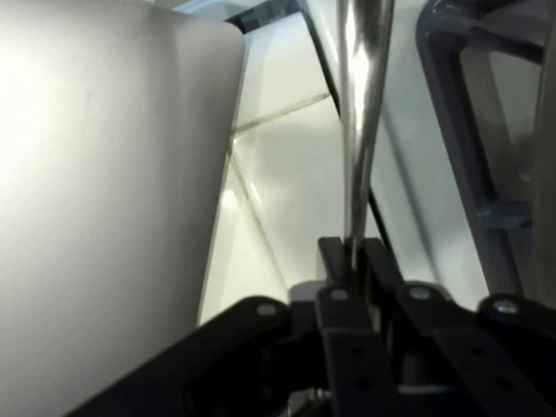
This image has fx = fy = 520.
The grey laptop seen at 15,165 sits 233 mm from the camera.
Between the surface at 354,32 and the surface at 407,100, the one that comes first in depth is the surface at 354,32.
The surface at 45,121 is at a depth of 229 mm.
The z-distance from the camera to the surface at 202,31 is 235 mm.
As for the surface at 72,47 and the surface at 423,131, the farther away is the surface at 423,131.
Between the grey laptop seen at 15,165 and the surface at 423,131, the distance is 198 mm.
